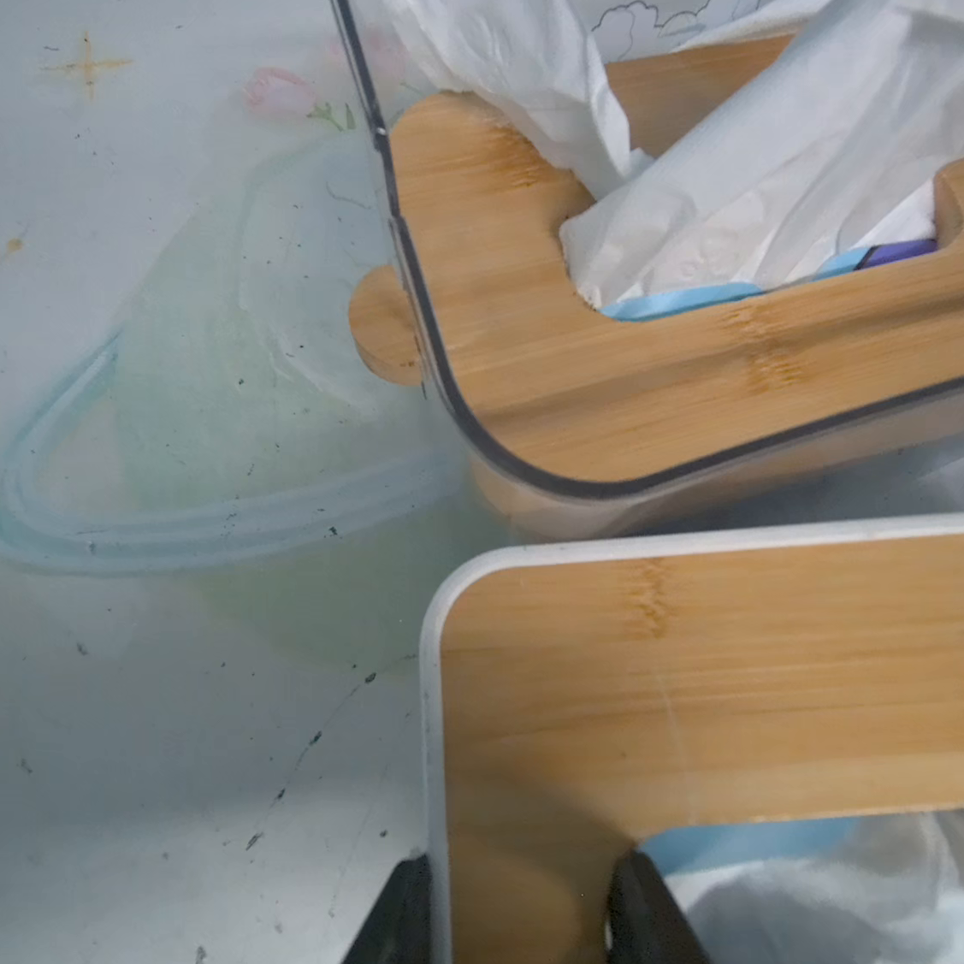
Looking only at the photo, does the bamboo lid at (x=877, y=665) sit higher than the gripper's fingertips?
yes
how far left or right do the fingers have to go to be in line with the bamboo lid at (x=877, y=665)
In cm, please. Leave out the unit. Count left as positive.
-5.9
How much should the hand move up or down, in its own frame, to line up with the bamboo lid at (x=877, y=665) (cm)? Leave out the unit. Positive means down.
-2.7
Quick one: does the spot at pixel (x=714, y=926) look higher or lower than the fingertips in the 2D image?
lower
